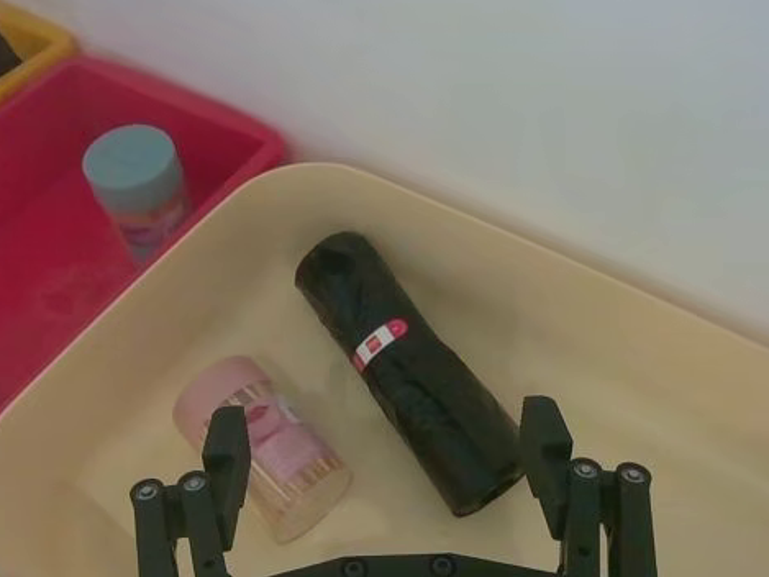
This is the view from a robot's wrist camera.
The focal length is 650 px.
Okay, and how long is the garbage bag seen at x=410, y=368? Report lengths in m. 0.16 meters.
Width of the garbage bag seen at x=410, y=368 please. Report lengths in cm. 4 centimeters.
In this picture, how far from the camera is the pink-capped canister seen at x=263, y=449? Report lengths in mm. 295 millimeters.
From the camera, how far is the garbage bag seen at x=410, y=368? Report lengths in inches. 12 inches.
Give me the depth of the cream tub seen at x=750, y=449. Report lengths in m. 0.30 meters.
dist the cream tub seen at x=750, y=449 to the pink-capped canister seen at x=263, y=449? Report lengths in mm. 229 millimeters.
